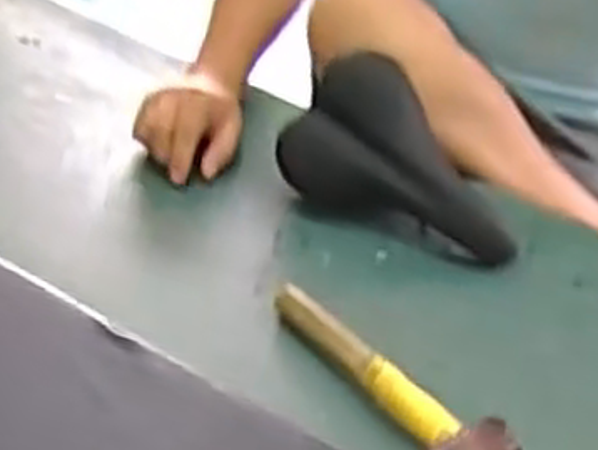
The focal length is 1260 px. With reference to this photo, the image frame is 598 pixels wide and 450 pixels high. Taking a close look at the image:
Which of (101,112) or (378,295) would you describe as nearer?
(378,295)

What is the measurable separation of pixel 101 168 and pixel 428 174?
336mm

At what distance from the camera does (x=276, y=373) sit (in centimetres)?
112.4

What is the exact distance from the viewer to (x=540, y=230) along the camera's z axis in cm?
124.2

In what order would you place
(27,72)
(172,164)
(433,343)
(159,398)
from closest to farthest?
(159,398)
(433,343)
(172,164)
(27,72)

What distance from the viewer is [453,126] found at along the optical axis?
128.6cm

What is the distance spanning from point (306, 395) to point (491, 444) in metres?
0.177

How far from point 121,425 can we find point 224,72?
49.9 centimetres

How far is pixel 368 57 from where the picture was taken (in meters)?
1.251

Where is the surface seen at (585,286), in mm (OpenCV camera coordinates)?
(278, 60, 1214)

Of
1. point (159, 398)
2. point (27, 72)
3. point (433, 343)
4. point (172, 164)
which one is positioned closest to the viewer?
point (159, 398)

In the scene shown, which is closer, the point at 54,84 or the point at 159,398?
the point at 159,398

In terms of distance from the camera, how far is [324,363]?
1132 millimetres

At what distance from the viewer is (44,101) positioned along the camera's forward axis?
1393 millimetres

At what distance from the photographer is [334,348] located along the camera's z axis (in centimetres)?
110.5

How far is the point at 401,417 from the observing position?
40.84 inches

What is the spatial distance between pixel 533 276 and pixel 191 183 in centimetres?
36.7

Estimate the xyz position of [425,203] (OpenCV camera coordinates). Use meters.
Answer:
(0.125, -0.022, 1.253)

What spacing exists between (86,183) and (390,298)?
0.335 metres

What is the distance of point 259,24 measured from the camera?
141.1 cm

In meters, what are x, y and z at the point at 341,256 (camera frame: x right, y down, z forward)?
(0.042, 0.031, 1.238)

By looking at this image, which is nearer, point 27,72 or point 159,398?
point 159,398

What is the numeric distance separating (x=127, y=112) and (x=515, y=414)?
55.5cm
